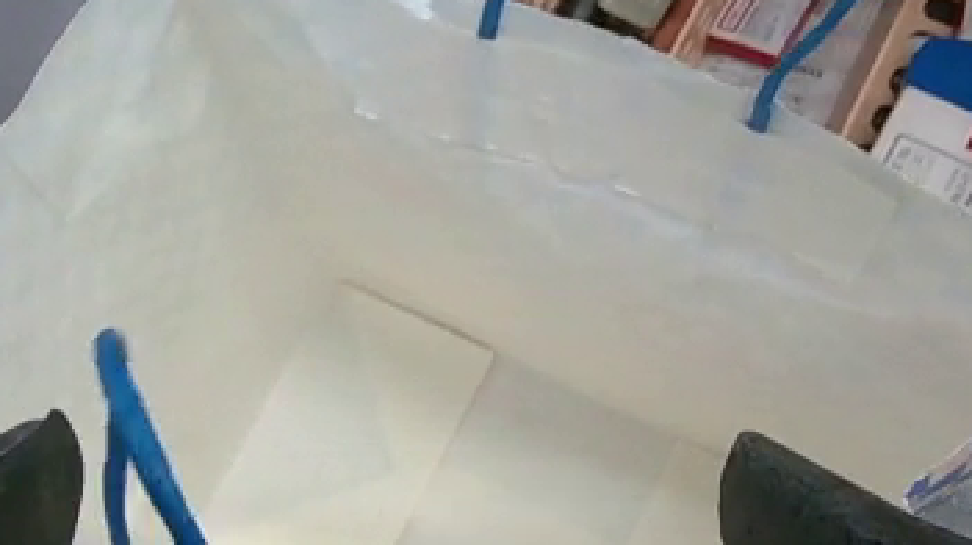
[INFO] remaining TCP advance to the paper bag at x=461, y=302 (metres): 0.243
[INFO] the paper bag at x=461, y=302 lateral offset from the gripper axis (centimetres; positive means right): 2.5
